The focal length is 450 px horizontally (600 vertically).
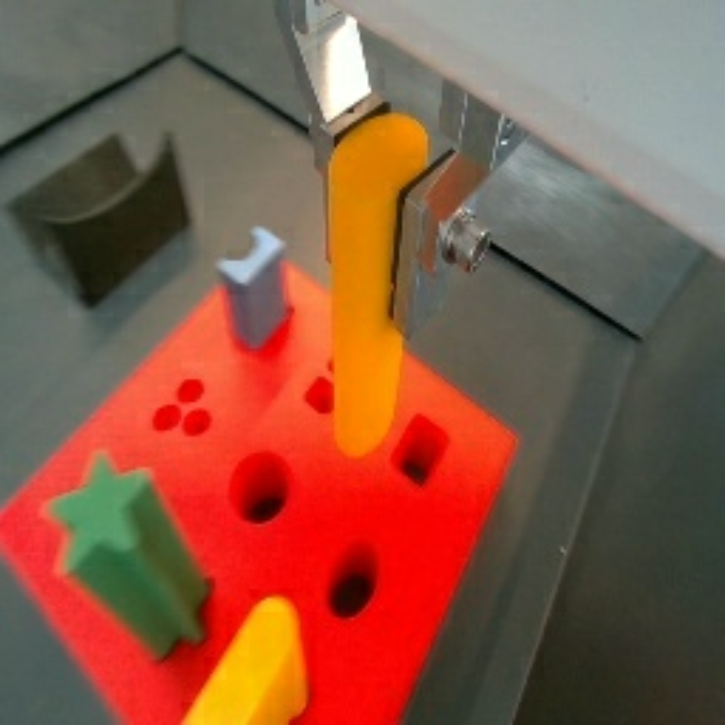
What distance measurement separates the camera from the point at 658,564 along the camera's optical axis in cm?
23.0

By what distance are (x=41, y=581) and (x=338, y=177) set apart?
0.795 feet

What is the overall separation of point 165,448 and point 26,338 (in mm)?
198

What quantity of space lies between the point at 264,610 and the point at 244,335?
19.3cm

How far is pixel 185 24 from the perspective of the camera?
60.5 centimetres

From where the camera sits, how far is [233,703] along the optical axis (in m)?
0.13

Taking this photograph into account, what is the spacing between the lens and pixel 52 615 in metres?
0.23

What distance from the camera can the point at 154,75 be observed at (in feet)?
1.92

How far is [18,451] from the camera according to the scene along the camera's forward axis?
32.8 centimetres

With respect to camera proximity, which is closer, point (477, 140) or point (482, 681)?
point (477, 140)

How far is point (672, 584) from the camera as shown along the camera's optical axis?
21.4 centimetres

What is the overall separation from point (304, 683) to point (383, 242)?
0.511 ft

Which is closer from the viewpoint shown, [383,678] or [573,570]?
[383,678]

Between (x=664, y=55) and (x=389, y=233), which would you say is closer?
(x=664, y=55)

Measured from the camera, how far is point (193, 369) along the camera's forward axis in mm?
307

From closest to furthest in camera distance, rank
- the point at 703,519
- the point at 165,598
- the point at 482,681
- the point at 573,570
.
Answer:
the point at 165,598 < the point at 703,519 < the point at 482,681 < the point at 573,570

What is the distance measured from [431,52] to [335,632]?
0.712ft

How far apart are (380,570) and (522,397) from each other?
0.604 ft

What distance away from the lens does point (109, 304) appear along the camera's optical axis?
398 millimetres

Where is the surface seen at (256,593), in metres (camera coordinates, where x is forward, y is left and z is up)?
(0.241, 0.053, -0.093)

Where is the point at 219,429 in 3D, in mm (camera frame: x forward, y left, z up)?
(287, 87, -31)

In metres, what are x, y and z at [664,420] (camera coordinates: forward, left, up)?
(0.294, -0.208, -0.028)

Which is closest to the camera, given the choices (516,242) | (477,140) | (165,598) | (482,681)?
(477,140)
